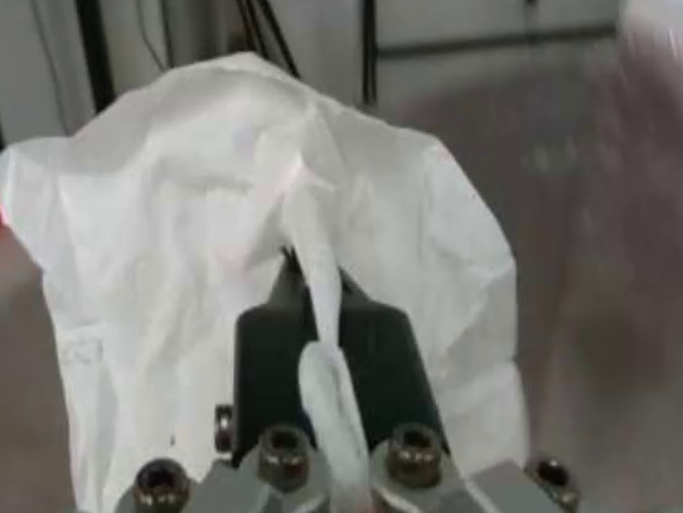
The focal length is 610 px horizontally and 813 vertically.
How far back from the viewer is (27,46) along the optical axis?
3.349 ft

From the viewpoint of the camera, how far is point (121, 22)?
1.572 metres

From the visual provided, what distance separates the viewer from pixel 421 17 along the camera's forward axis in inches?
113.71

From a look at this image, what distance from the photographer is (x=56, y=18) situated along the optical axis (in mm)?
1134

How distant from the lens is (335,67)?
9.666 ft

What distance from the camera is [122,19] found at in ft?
5.151

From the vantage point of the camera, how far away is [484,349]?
0.154m
